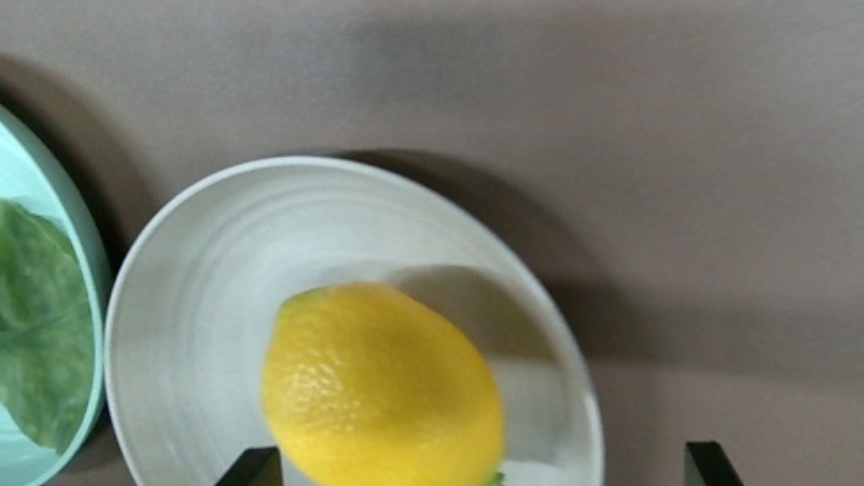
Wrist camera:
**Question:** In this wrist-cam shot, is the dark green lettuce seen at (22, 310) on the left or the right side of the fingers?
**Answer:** Left.

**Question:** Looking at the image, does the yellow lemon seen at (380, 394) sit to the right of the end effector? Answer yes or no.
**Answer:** No.

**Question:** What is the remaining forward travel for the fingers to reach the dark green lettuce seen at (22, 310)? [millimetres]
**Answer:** 143mm.

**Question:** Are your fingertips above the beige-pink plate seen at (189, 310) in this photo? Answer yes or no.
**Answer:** No.

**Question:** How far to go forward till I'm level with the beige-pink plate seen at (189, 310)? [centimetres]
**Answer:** 10.4cm.

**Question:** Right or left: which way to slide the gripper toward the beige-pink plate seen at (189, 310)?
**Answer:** Left.

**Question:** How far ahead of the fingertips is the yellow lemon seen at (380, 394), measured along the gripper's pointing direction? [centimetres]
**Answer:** 3.1cm.

